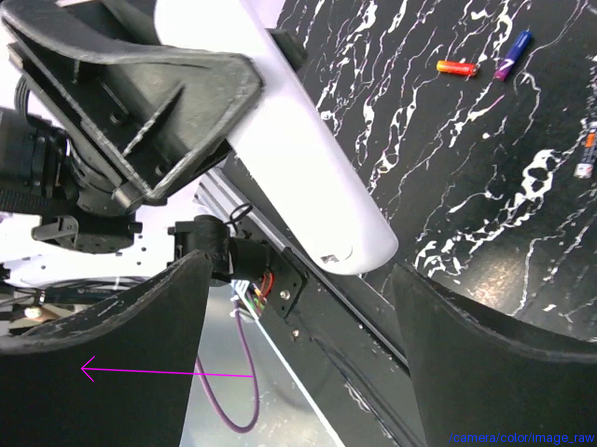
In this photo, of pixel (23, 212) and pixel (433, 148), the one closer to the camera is pixel (23, 212).
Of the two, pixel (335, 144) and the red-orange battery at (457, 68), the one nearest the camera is pixel (335, 144).
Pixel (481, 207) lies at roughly 13.3 in from the camera.
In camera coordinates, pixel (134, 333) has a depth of 3.4 in.
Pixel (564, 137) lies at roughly 11.7 in from the camera.
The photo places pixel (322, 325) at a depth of 18.2 in.
